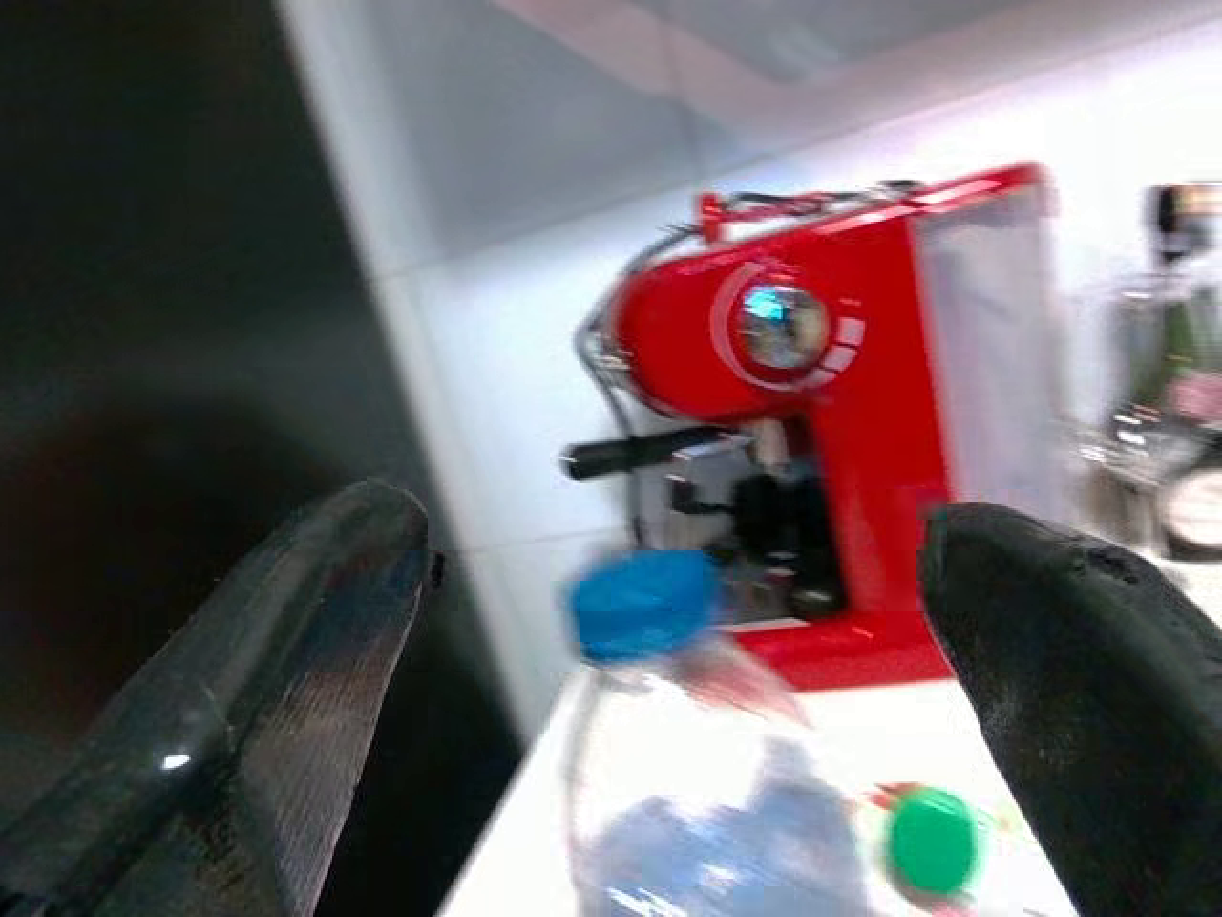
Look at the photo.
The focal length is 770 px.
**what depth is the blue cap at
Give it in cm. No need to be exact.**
Approx. 14 cm

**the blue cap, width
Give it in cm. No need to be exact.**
Approx. 3 cm

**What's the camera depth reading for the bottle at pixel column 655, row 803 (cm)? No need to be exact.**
Approx. 13 cm

